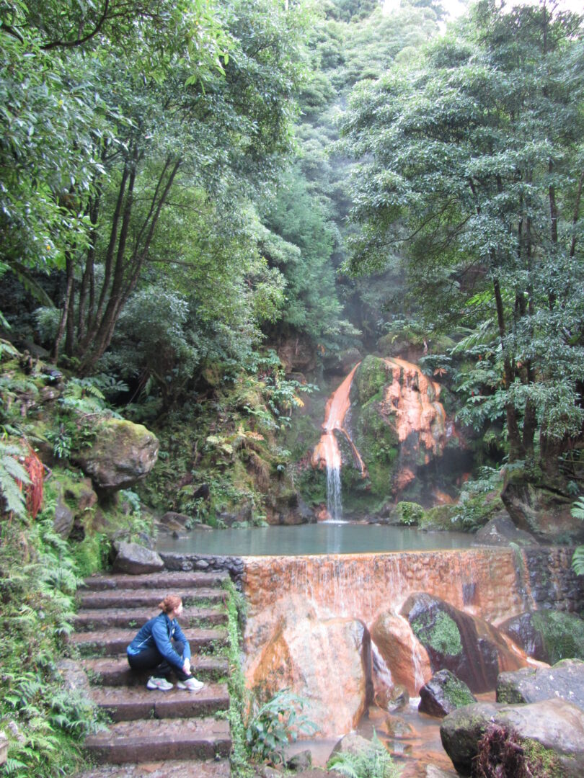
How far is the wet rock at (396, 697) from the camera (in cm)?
661.7
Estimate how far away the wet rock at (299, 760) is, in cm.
459.8
